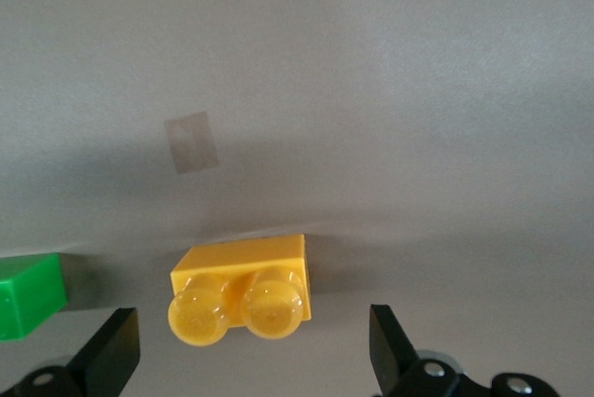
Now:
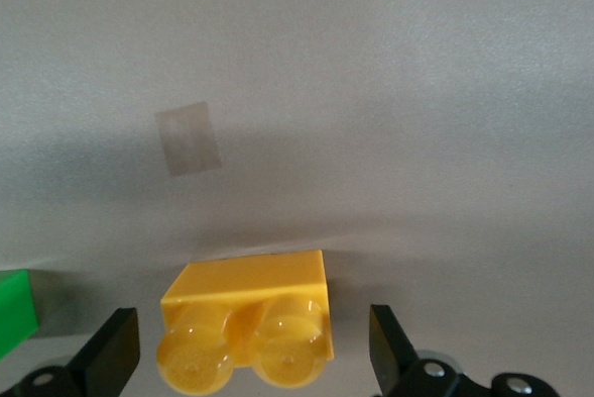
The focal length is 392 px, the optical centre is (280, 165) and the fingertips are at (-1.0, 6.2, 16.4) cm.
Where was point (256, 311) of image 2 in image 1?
[247, 280]
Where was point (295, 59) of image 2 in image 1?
[279, 75]
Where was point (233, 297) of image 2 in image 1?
[229, 269]
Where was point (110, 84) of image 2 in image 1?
[126, 98]
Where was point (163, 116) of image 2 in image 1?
[171, 124]
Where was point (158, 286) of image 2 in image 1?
[168, 265]
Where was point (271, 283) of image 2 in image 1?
[260, 258]
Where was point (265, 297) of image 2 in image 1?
[254, 269]
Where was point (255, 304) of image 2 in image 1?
[246, 274]
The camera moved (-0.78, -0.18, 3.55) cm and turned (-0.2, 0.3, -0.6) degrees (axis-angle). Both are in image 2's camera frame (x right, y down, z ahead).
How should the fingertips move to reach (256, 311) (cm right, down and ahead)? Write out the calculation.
In image 1: (247, 280)
Lens distortion: small
Without the rotation = (247, 280) rotated by (0.2, -0.3, 0.6) degrees = (244, 278)
Shift in y = 278 - 311 = -33 px
Pixels from centre = 278 - 165 = 113 px
Depth = (focal length * move down - pixels from centre * move ahead) / shift = (392 * (-0.18) - 113 * 3.55) / (-33) = (-70.56 - 401.15) / (-33) = -471.71 / (-33) = 14.3 cm
Right of the camera = (x - centre x) * depth / focal length = (256 - 280) * 14.3 / 392 = -0.9 cm
Down from the camera = (y - centre y) * depth / focal length = (311 - 165) * 14.3 / 392 = 5.3 cm
From the fingertips = (right, down, depth) - fingertips = (-0.9, 5.3, 14.3) - (-1.0, 6.2, 16.4) = (0.1, -0.9, -2.1) cm
If I closed now, would that point be between the fingertips? maybe
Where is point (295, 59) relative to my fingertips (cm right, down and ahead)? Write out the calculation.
In image 1: (279, 75)
Lens distortion: small
Without the rotation = (279, 75) rotated by (0.2, -0.3, 0.6) degrees = (278, 74)
Shift in x = 278 - 295 = -17 px
Pixels from centre = 278 - 280 = -2 px
Depth = (focal length * move right - pixels from centre * move ahead) / shift = (392 * (-0.78) - (-2) * 3.55) / (-17) = (-305.76 - (-7.1)) / (-17) = -298.66 / (-17) = 17.6 cm
Right of the camera = (x - centre x) * depth / focal length = (295 - 280) * 17.6 / 392 = 0.7 cm
Down from the camera = (y - centre y) * depth / focal length = (59 - 165) * 17.6 / 392 = -4.8 cm
From the fingertips = (right, down, depth) - fingertips = (0.7, -4.8, 17.6) - (-1.0, 6.2, 16.4) = (1.7, -11.0, 1.2) cm
If I closed now, would that point be between the fingertips? no
